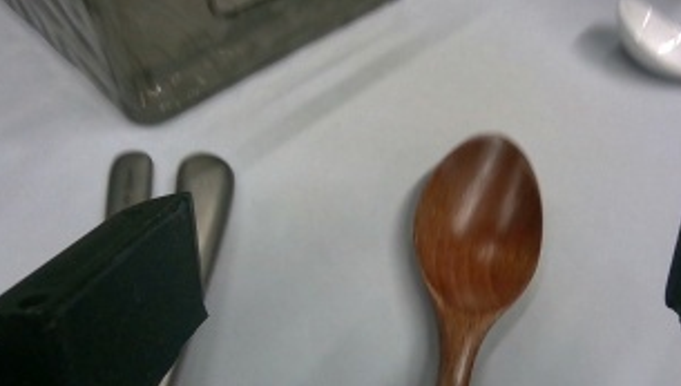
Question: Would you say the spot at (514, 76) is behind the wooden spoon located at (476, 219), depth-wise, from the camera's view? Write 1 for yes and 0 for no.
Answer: 1

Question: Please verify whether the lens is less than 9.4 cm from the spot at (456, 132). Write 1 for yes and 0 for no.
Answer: 0

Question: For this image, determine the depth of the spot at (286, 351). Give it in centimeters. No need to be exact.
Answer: 14 cm

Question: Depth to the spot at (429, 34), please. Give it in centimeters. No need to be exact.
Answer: 23 cm

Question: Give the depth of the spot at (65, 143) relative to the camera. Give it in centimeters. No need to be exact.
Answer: 17 cm

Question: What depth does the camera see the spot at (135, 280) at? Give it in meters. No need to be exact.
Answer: 0.07 m

